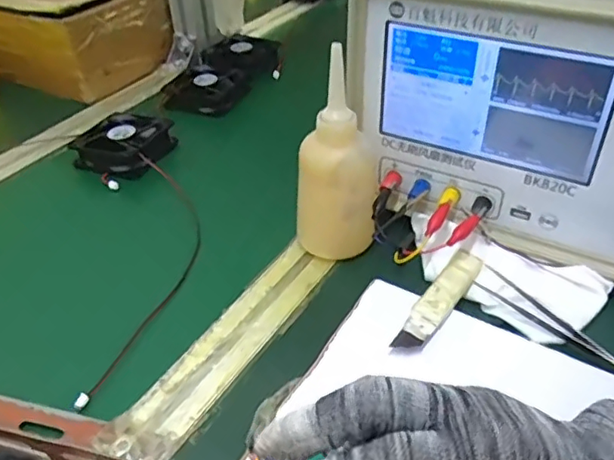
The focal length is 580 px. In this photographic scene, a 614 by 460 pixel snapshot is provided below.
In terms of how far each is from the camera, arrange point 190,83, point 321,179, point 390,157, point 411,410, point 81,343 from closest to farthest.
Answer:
point 411,410 → point 321,179 → point 390,157 → point 81,343 → point 190,83

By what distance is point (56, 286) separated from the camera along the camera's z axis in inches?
22.23

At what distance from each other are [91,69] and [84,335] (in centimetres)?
31.4

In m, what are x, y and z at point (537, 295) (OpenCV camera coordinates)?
(0.165, 0.047, 0.417)

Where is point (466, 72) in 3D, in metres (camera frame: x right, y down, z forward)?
(0.110, -0.109, 0.404)

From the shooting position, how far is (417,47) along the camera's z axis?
0.413 m

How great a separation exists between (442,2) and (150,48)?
0.488 m

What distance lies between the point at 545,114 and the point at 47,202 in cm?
44.6

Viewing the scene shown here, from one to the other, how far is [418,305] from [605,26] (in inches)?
8.01

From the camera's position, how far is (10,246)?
1.808 ft

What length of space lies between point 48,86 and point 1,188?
20.4 centimetres

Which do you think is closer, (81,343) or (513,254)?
(513,254)

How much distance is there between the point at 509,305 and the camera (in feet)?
1.359

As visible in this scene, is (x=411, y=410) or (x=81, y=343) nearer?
(x=411, y=410)

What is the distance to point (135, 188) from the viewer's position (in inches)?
22.67

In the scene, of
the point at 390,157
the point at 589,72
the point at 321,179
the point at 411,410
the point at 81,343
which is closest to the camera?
the point at 411,410

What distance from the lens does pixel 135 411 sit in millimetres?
366

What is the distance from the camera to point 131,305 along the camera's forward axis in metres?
0.579

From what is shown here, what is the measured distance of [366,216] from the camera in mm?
446

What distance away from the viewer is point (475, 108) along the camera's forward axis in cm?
41.6

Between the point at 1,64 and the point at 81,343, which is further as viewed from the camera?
the point at 1,64

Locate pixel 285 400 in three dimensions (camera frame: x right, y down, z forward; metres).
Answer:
(-0.013, 0.103, 0.355)

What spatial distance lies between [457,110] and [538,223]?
4.13 inches
